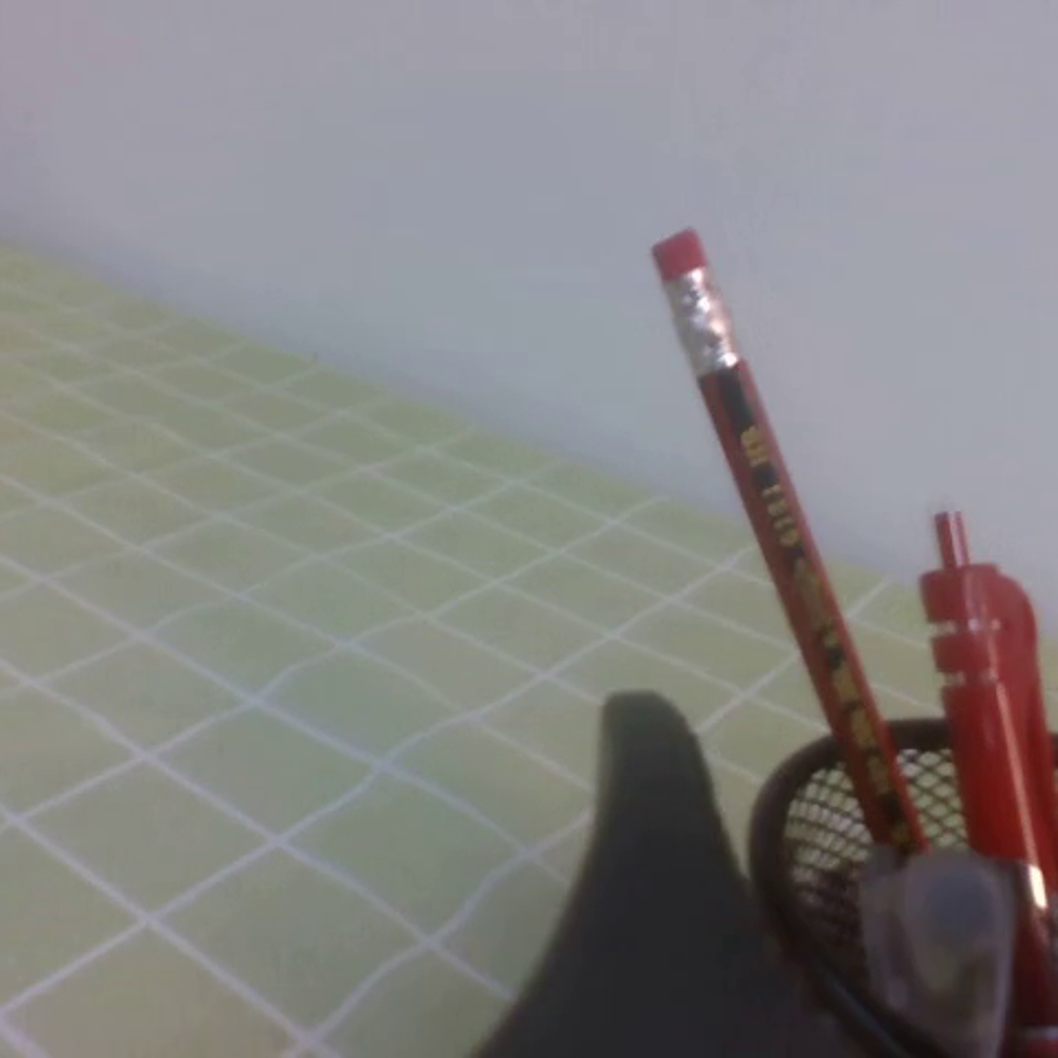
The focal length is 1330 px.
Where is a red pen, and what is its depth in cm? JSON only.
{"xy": [986, 660], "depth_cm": 20.8}
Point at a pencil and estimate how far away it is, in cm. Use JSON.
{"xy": [776, 530], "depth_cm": 20.2}
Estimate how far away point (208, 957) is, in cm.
29.2
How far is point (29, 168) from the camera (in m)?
0.782
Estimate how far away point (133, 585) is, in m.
0.443
